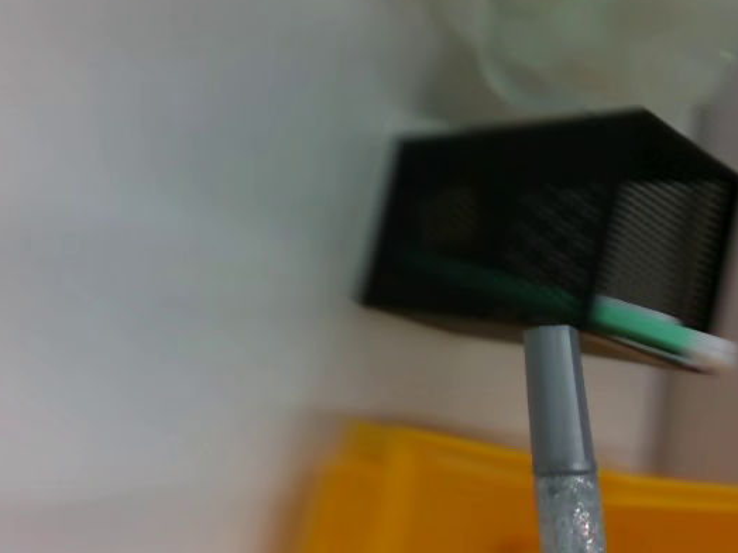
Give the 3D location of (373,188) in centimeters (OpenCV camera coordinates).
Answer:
(0.2, -3.5, 33.9)

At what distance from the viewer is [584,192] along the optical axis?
26.0 cm

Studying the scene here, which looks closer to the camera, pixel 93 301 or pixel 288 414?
pixel 93 301

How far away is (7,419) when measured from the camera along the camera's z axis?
0.828 ft

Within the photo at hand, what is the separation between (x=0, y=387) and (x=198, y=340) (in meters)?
0.065

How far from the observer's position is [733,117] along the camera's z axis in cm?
45.1

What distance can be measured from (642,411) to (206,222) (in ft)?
0.964

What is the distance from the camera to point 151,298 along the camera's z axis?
0.913 feet

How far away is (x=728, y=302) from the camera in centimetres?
44.2

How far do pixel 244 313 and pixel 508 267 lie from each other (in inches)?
3.74

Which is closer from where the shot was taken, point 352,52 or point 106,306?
point 106,306

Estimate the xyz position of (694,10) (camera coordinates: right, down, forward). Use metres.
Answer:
(0.150, -0.123, 0.396)

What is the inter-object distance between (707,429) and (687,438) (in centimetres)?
1.2

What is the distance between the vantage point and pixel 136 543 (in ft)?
0.931

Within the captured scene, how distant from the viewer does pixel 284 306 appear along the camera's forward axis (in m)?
0.315

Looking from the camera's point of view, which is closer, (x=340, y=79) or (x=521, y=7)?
(x=340, y=79)

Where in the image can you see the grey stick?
(560, 474)

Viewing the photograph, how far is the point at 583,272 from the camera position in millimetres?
255
